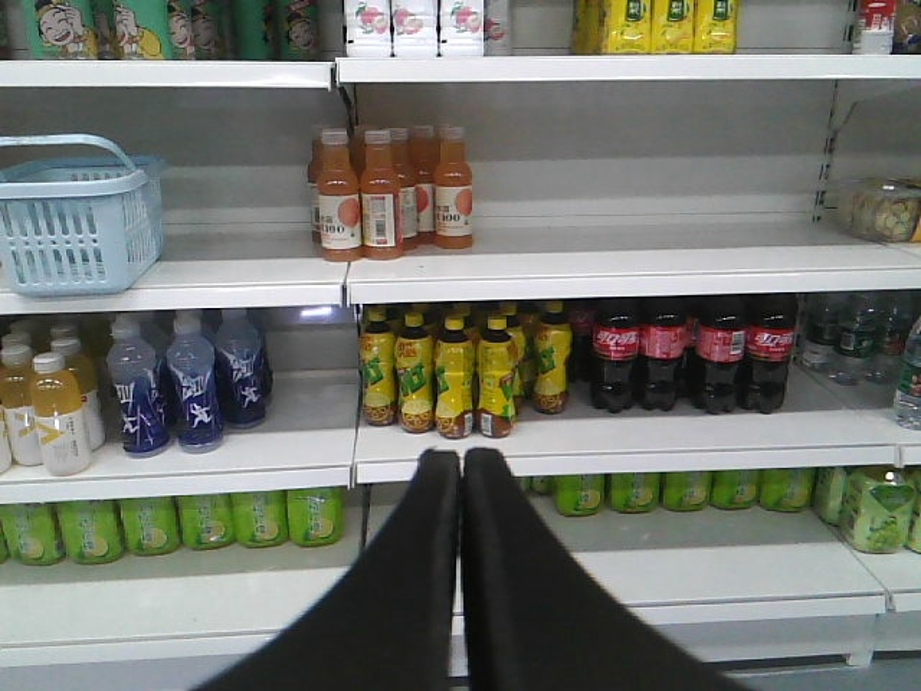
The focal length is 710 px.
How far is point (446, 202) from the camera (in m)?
1.175
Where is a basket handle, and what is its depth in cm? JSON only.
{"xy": [49, 140], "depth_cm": 88.2}
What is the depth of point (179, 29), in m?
0.984
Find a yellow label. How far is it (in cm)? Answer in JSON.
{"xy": [677, 36], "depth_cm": 102.0}
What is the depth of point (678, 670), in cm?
6.2
